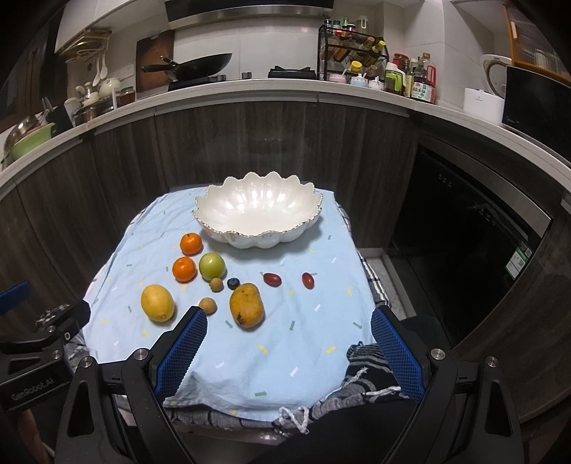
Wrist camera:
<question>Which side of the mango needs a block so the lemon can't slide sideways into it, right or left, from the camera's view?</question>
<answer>left</answer>
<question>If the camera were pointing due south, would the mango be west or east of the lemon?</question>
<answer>west</answer>
